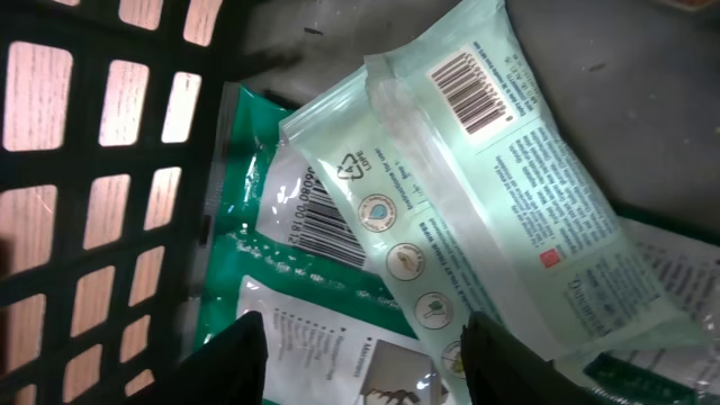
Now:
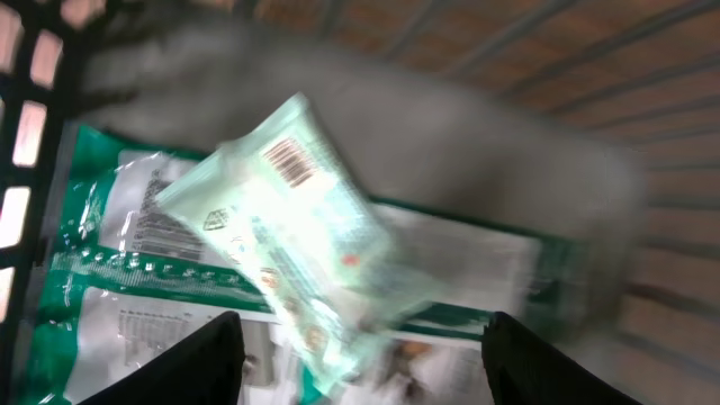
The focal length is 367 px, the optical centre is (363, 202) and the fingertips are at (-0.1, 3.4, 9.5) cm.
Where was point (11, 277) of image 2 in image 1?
[162, 255]
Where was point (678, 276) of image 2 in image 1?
out of view
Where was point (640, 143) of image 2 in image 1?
out of view
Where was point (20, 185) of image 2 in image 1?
[170, 165]
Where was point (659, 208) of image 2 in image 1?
out of view
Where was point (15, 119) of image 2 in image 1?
[166, 88]
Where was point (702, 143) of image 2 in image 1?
out of view
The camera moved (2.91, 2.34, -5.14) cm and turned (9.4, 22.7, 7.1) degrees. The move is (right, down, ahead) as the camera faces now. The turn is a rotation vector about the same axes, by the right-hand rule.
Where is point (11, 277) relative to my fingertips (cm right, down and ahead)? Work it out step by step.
In image 1: (162, 255)
Lens distortion: small
With the camera's turn undone = (162, 255) rotated by (-9.4, -22.7, -7.1) degrees = (-101, 405)
Parallax in y = 405 − 277 = 128 px
Pixels from centre = 405 − 202 = 203 px
Depth = (focal length × move down − pixels from centre × move ahead) ÷ parallax = (367 × 2.34 − 203 × (-5.14)) ÷ 128 = (858.78 − (-1043.42)) ÷ 128 = 1902.2 ÷ 128 = 14.9 cm
Right of the camera ≈ -14.5 cm
Down from the camera ≈ 3.1 cm
From the fingertips = (right, down, depth) − fingertips = (-14.5, 3.1, 14.9) − (-0.1, 3.4, 9.5) = (-14.4, -0.3, 5.4) cm
Between the fingers? no
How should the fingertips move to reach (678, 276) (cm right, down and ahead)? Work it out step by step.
In image 1: out of view, so can't triangulate
Depth by eye ≈ 23.8 cm
Right of the camera ≈ 20.8 cm
Down from the camera ≈ 4.8 cm
From the fingertips = (right, down, depth) − fingertips = (20.8, 4.8, 23.8) − (-0.1, 3.4, 9.5) = (20.9, 1.4, 14.3) cm
Between the fingers? no
